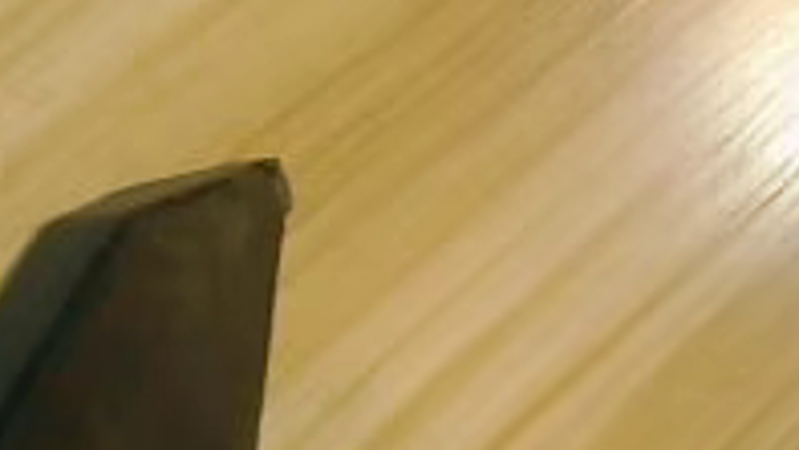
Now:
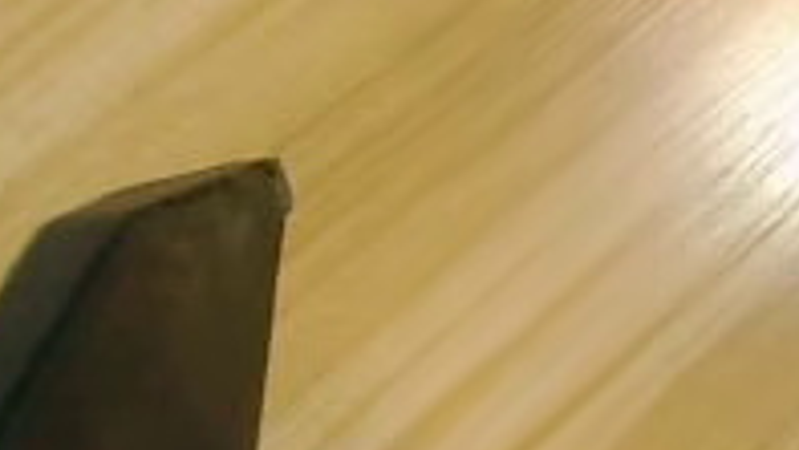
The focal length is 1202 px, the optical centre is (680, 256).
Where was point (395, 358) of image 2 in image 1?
[400, 326]
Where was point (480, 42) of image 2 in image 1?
[481, 12]
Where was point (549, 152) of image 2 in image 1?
[551, 120]
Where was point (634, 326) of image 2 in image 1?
[637, 293]
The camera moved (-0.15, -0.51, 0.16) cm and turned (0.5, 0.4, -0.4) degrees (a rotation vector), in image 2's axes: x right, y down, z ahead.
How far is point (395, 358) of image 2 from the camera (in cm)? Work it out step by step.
Match in image 1: (400, 326)
Lens distortion: small
With the camera's turn undone = (400, 326) rotated by (-0.5, -0.4, 0.4) degrees = (390, 335)
Shift in y = 335 - 358 = -23 px
Pixels from centre = 335 - 256 = 79 px
Depth = (focal length * move down - pixels from centre * move ahead) / shift = (1202 * (-0.51) - 79 * 0.16) / (-23) = (-613.02 - 12.64) / (-23) = -625.66 / (-23) = 27.2 cm
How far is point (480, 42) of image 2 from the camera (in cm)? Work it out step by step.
Match in image 1: (481, 12)
Lens distortion: small
With the camera's turn undone = (481, 12) rotated by (-0.5, -0.4, 0.4) degrees = (474, 21)
Shift in y = 21 - 42 = -21 px
Pixels from centre = 21 - 256 = -235 px
Depth = (focal length * move down - pixels from centre * move ahead) / shift = (1202 * (-0.51) - (-235) * 0.16) / (-21) = (-613.02 - (-37.6)) / (-21) = -575.42 / (-21) = 27.4 cm
